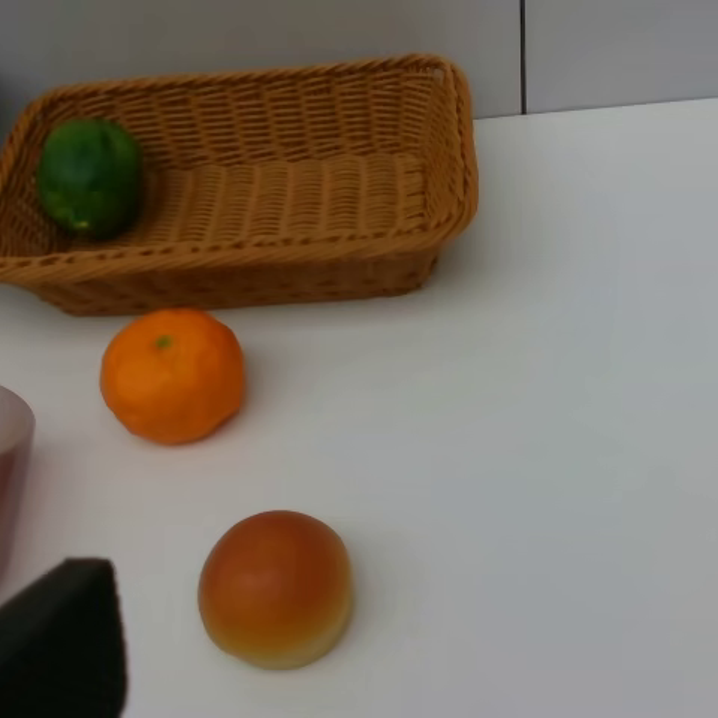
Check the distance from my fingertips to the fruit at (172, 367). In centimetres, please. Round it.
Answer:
36 cm
